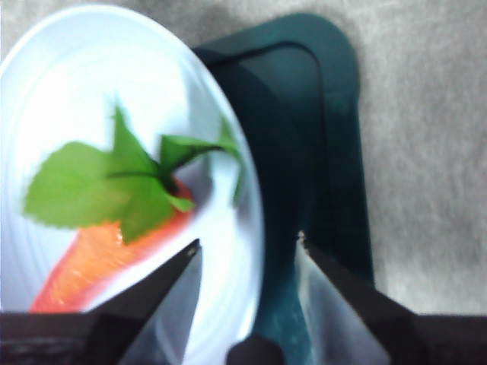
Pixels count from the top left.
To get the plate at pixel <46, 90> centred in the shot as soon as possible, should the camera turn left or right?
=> left
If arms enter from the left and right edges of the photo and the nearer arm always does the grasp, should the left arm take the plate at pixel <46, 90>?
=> yes
